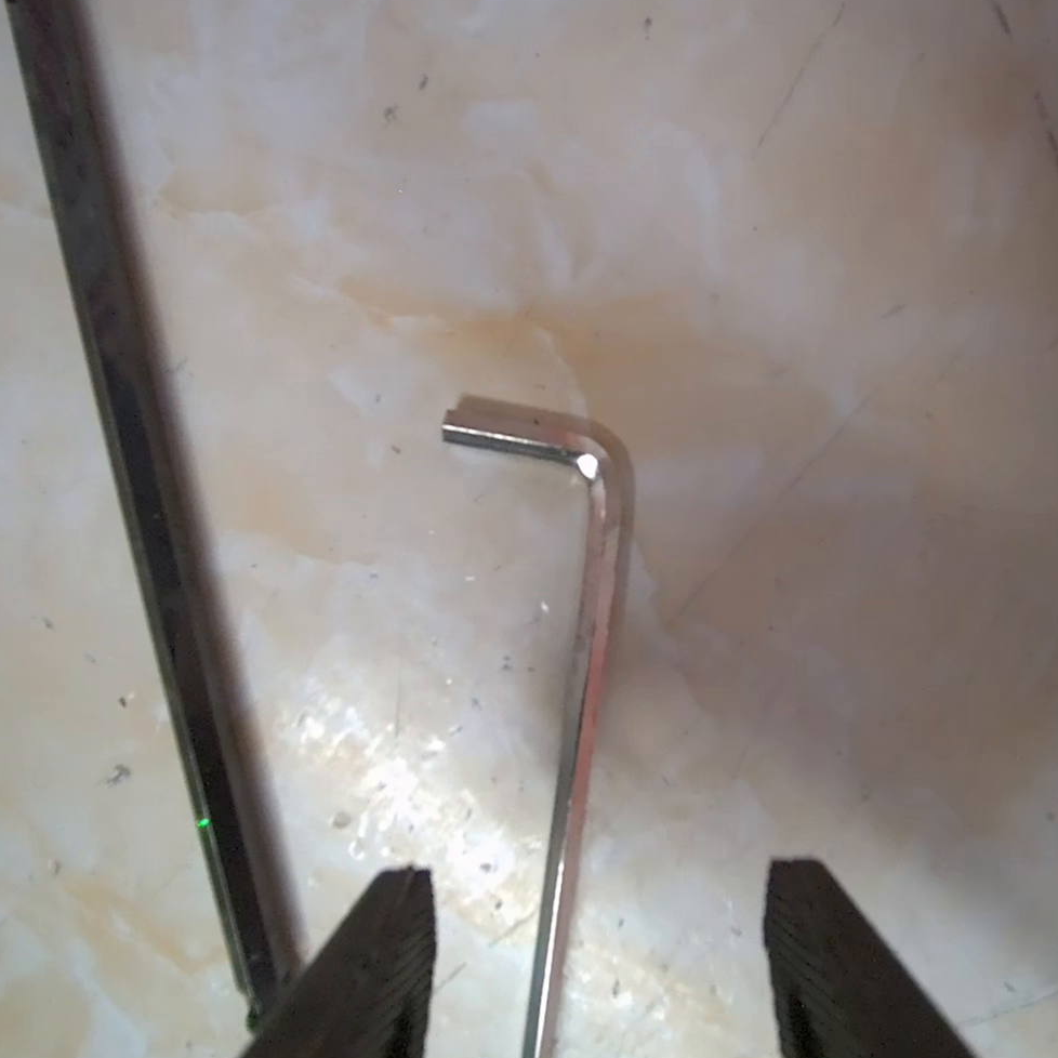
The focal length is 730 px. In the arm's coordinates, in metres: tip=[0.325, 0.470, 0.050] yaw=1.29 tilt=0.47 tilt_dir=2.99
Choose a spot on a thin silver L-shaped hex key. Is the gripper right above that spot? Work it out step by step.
Thin silver L-shaped hex key: pixel (600, 591)
Going straight down, the gripper lands at: (604, 821)
Error right in the picture ≈ -0.001 m
Error up in the picture ≈ 0.038 m
Picture right, in the arm's axes = (cos(yaw), sin(yaw)) = (cos(1.29), sin(1.29)) = (0.277, 0.961)
Picture up, in the arm's axes = (-sin(yaw), cos(yaw)) = (-0.961, 0.277)
Move = error right × picture right + error up × picture up = -0.001 × (0.277, 0.961) + 0.038 × (-0.961, 0.277) = (-0.037, 0.010) m
Goal = tip + move = (0.325, 0.470) + (-0.037, 0.010) = (0.288, 0.480) m
Length of the move = √((-0.037)² + 0.010²) = 0.038 m
Lined up (within 0.02 m)? 0.038 ≥ 0.02, so no
